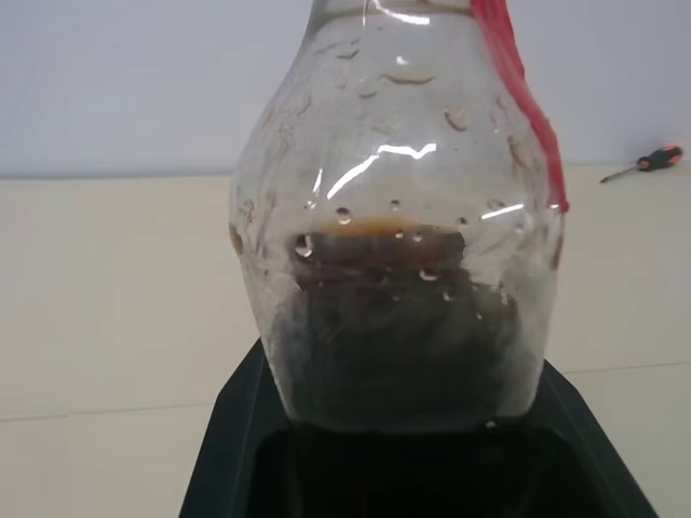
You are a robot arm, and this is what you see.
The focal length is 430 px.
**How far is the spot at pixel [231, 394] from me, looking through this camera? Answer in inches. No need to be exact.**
3

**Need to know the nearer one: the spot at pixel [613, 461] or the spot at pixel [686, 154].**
spot at pixel [613, 461]

